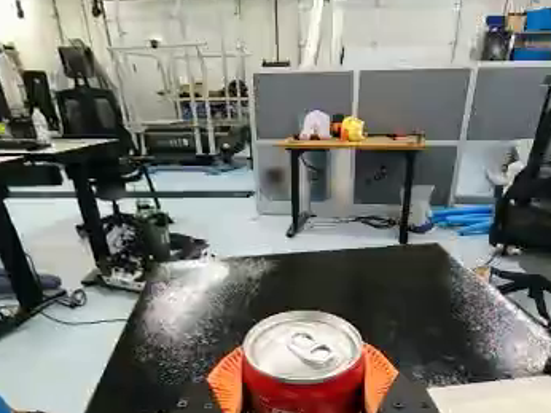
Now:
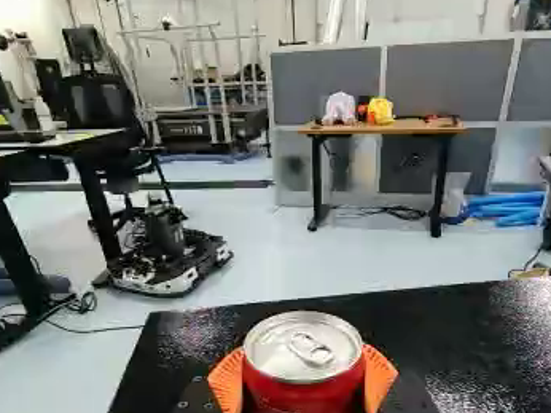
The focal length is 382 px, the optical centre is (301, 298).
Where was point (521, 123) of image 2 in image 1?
[479, 142]
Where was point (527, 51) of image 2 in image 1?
[483, 79]
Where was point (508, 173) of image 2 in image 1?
[469, 186]
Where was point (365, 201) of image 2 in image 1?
[340, 211]
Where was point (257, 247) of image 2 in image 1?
[238, 251]
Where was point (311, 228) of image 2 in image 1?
[289, 235]
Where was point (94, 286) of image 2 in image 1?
[84, 284]
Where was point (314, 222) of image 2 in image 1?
[292, 229]
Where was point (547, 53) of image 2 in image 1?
[499, 81]
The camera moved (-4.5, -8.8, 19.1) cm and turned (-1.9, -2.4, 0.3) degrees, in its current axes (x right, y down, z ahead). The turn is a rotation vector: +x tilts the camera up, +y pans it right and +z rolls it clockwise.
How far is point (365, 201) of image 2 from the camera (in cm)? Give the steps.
Same point in image 1: (340, 211)
Lens distortion: small
With the camera's turn undone = (340, 211) rotated by (1.9, 2.4, -0.3) degrees = (356, 197)
Disparity in x = 356 − 365 = -9 px, too small to triangulate
Estimated depth ≈ 317.2 cm
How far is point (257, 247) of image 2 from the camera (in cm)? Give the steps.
Same point in image 1: (238, 251)
Lens distortion: small
With the camera's turn undone = (238, 251) rotated by (1.9, 2.4, -0.3) degrees = (254, 239)
Disparity in y = 239 − 247 = -8 px, too small to triangulate
Estimated depth ≈ 262.8 cm
